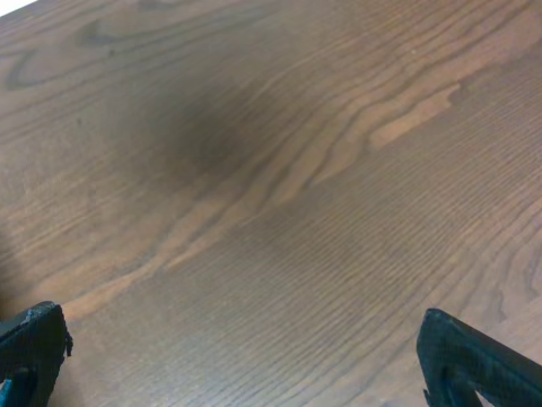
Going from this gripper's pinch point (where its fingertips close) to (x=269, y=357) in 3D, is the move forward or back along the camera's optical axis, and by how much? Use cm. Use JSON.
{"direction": "forward", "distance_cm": 20.8}

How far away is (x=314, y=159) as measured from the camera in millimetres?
358

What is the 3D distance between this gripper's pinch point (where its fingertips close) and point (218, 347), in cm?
22.6

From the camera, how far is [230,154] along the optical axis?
1.160ft

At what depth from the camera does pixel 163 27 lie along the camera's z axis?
0.393 meters

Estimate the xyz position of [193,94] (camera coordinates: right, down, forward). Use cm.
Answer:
(-8.0, -11.2, 37.1)

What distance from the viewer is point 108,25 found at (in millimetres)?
390

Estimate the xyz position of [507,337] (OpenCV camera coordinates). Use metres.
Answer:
(0.196, 0.111, 0.322)

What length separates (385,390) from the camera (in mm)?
302

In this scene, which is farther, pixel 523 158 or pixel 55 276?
pixel 523 158

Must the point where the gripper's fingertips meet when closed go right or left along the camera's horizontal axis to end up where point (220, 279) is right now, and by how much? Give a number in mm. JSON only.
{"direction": "left", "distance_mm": 35}

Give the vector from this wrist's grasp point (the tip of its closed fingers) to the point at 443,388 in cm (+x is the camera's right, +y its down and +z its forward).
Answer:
(4.9, 0.8, -0.6)

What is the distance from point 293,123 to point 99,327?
258 millimetres

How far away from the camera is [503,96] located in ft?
1.293

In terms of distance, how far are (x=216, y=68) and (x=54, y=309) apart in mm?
340

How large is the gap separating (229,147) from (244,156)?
0.68 inches

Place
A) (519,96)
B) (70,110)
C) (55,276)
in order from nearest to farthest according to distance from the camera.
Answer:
(55,276), (70,110), (519,96)

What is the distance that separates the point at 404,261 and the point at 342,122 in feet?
0.474

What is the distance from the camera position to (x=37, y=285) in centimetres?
30.3

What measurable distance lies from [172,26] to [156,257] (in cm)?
25.5

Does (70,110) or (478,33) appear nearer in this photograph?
(70,110)

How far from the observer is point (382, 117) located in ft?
1.237

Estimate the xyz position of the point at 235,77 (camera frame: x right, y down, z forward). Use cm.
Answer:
(-3.8, -13.1, 38.0)

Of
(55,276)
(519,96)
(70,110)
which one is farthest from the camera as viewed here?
(519,96)

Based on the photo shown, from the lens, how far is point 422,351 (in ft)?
0.320

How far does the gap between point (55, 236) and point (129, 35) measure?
0.754 ft

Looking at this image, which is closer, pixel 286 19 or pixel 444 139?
pixel 444 139
